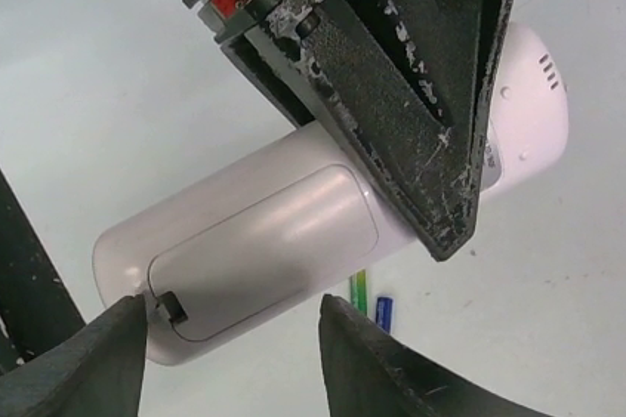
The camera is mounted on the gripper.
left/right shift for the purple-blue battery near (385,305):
9.6 cm to the right
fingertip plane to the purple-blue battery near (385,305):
12.1 cm
